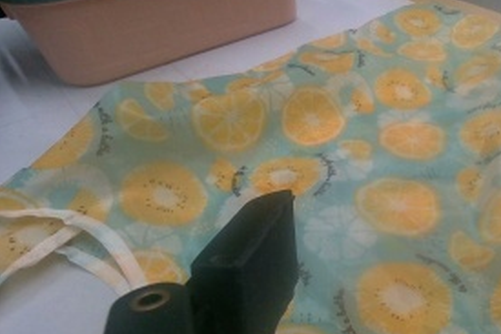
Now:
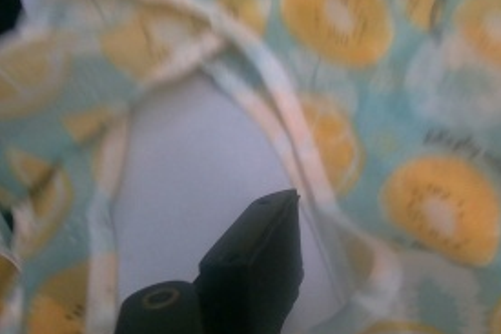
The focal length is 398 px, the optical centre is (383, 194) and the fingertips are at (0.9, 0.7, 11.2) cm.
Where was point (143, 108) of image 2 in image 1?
[7, 293]
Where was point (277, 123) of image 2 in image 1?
[119, 275]
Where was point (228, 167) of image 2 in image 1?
[77, 316]
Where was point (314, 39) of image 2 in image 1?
[145, 214]
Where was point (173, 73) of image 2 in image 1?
[32, 261]
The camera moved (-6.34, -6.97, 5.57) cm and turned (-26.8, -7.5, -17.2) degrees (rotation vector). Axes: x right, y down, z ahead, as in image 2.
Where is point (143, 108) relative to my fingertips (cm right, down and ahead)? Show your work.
In image 1: (7, 293)
Lens distortion: small
Corrected for the turn = (7, 293) rotated by (26.8, 7.5, 17.2) degrees = (93, 2)
Disparity in y = 2 - 108 = -106 px
Pixels from centre = 2 - 194 = -192 px
Depth = (focal length × move down - pixels from centre × move ahead) / disparity = (398 × (-6.97) - (-192) × 5.57) / (-106) = (-2774.06 - (-1069.44)) / (-106) = -1704.62 / (-106) = 16.1 cm
Right of the camera ≈ -9.9 cm
Down from the camera ≈ -3.5 cm
Offset = (right, down, depth) - fingertips = (-9.9, -3.5, 16.1) - (0.9, 0.7, 11.2) = (-10.8, -4.2, 4.9) cm
Between the fingers? no
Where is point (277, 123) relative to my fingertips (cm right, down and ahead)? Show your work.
In image 1: (119, 275)
Lens distortion: small
Corrected for the turn = (119, 275) rotated by (26.8, 7.5, 17.2) degrees = (192, 14)
Disparity in y = 14 - 123 = -109 px
Pixels from centre = 14 - 194 = -180 px
Depth = (focal length × move down - pixels from centre × move ahead) / disparity = (398 × (-6.97) - (-180) × 5.57) / (-109) = (-2774.06 - (-1002.6)) / (-109) = -1771.46 / (-109) = 16.3 cm
Right of the camera = (x - centre x) × depth / focal length = (277 - 383) × 16.3 / 398 = -4.3 cm
Down from the camera = (y - centre y) × depth / focal length = (123 - 194) × 16.3 / 398 = -2.9 cm
Offset = (right, down, depth) - fingertips = (-4.3, -2.9, 16.3) - (0.9, 0.7, 11.2) = (-5.2, -3.6, 5.1) cm
Between the fingers? no
